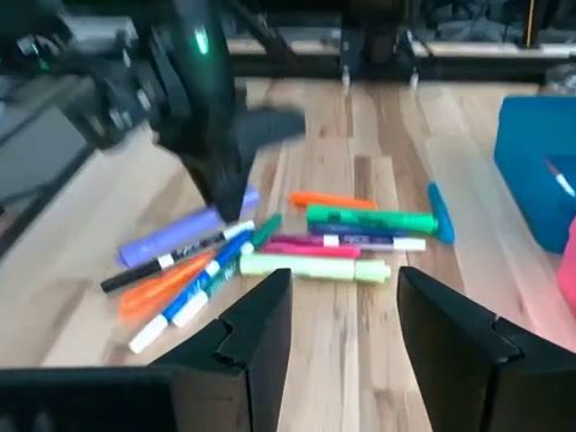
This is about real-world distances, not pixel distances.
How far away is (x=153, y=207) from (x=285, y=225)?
140mm

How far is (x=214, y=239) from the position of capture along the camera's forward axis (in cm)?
35.2

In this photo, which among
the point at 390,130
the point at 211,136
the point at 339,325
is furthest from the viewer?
the point at 390,130

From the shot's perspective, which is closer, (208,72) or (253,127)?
(253,127)

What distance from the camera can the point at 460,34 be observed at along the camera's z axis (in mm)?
3059

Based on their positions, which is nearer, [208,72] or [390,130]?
[208,72]

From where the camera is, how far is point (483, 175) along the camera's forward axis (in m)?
0.42

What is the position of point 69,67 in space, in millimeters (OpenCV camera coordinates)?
(-375, -254, 685)

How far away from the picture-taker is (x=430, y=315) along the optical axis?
8.0 centimetres

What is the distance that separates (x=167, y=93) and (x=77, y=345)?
0.19 m

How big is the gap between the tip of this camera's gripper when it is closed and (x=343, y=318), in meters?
0.20

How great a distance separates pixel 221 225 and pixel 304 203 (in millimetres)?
85

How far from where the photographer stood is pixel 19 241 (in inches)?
14.89

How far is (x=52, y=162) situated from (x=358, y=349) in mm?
423

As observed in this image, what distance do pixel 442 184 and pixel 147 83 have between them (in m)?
0.31

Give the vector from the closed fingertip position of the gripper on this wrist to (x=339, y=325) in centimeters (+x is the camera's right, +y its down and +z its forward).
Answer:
(2.1, 6.4, 18.1)

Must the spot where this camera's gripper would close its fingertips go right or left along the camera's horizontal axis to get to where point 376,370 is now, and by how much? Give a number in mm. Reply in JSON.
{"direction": "right", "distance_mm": 43}

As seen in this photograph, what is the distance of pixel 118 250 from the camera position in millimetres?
362

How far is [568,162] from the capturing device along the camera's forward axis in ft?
1.40

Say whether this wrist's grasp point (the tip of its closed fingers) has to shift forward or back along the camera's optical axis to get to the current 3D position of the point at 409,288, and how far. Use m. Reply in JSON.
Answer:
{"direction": "back", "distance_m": 0.018}

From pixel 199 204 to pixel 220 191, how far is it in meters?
0.11

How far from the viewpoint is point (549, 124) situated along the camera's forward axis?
0.42 metres

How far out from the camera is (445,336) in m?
0.07

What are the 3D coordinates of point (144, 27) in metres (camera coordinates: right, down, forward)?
(-0.089, -0.118, 0.247)

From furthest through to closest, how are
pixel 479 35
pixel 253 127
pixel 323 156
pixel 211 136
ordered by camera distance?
pixel 479 35
pixel 323 156
pixel 211 136
pixel 253 127

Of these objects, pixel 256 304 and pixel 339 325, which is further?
pixel 339 325

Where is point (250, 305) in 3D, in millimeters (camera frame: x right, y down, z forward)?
(-8, 18, 81)
